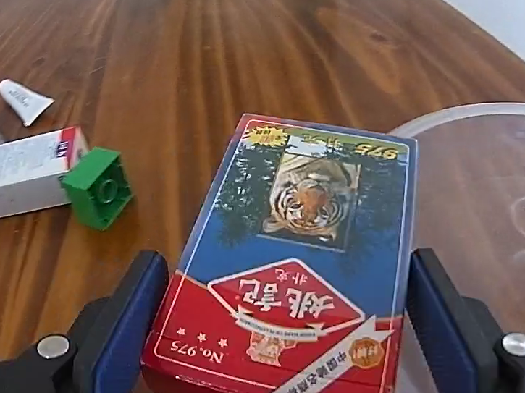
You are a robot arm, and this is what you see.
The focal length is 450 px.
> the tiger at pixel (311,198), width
0.9 inches
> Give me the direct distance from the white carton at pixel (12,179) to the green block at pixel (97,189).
2.3 inches
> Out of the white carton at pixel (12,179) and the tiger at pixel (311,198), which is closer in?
the tiger
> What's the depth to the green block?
8.6 inches
